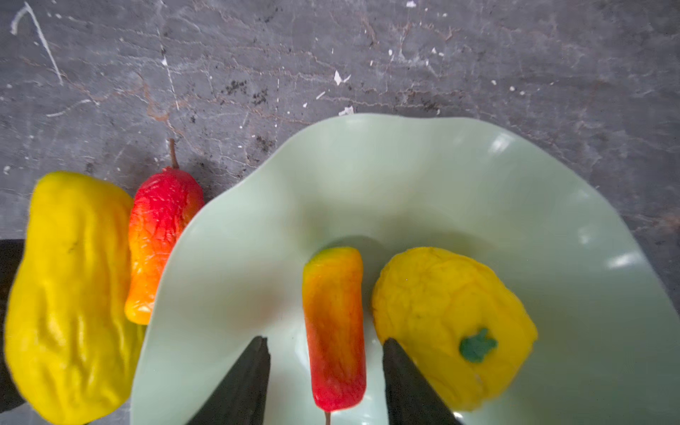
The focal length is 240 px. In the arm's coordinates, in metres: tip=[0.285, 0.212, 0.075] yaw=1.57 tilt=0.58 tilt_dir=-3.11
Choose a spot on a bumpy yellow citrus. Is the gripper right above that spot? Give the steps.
Bumpy yellow citrus: at (461, 325)
Going straight down, the gripper lands at: (326, 326)
Gap right in the image ≈ 0.054 m
Gap up in the image ≈ 0.008 m
Image right, in the arm's axes = (cos(yaw), sin(yaw)) = (cos(1.57), sin(1.57)) = (0.001, 1.000)
Image up, in the arm's axes = (-sin(yaw), cos(yaw)) = (-1.000, 0.001)
Move = gap right * image right + gap up * image up = 0.054 * (0.001, 1.000) + 0.008 * (-1.000, 0.001) = (-0.008, 0.054) m
New position = tip + move = (0.285, 0.212) + (-0.008, 0.054) = (0.277, 0.266) m
Length of the move = sqrt((-0.008)^2 + 0.054^2) = 0.055 m
Lined up (within 0.02 m)? 0.055 >= 0.02, so no
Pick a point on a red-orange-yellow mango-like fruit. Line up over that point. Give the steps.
Red-orange-yellow mango-like fruit: at (334, 272)
Going straight down, the gripper lands at: (326, 326)
Gap right in the image ≈ 0.004 m
Gap up in the image ≈ 0.025 m
Image right, in the arm's axes = (cos(yaw), sin(yaw)) = (cos(1.57), sin(1.57)) = (0.001, 1.000)
Image up, in the arm's axes = (-sin(yaw), cos(yaw)) = (-1.000, 0.001)
Move = gap right * image right + gap up * image up = 0.004 * (0.001, 1.000) + 0.025 * (-1.000, 0.001) = (-0.025, 0.004) m
New position = tip + move = (0.285, 0.212) + (-0.025, 0.004) = (0.260, 0.216) m
Length of the move = sqrt((-0.025)^2 + 0.004^2) = 0.025 m
Lined up to begin with (within 0.02 m)? 0.025 >= 0.02, so no
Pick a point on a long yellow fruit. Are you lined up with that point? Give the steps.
Long yellow fruit: at (72, 338)
Going straight down, the gripper lands at: (326, 326)
Gap right in the image ≈ -0.120 m
Gap up in the image ≈ -0.003 m
Image right, in the arm's axes = (cos(yaw), sin(yaw)) = (cos(1.57), sin(1.57)) = (0.001, 1.000)
Image up, in the arm's axes = (-sin(yaw), cos(yaw)) = (-1.000, 0.001)
Move = gap right * image right + gap up * image up = -0.120 * (0.001, 1.000) + (-0.003) * (-1.000, 0.001) = (0.003, -0.120) m
New position = tip + move = (0.285, 0.212) + (0.003, -0.120) = (0.288, 0.092) m
Length of the move = sqrt(0.003^2 + (-0.120)^2) = 0.120 m
Lined up (within 0.02 m)? 0.120 >= 0.02, so no
